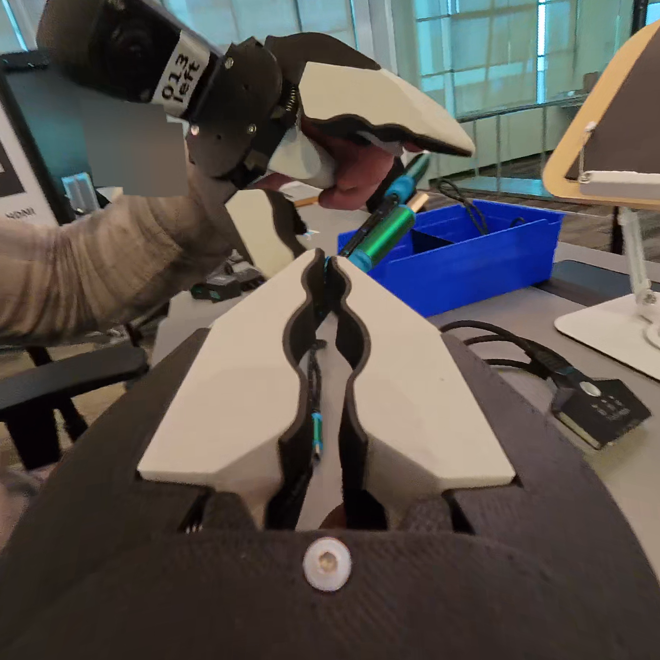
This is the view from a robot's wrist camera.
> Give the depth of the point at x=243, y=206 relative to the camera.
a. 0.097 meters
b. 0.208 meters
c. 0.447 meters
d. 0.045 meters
b
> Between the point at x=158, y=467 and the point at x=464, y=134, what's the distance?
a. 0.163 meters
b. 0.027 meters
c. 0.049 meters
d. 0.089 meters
a
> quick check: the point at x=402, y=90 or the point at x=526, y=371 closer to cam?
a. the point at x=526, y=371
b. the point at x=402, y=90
b
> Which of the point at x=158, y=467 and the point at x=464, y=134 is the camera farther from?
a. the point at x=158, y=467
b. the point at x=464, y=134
b
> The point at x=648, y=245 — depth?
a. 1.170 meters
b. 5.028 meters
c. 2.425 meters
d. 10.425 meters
c
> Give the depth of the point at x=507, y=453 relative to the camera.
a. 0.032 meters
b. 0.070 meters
b
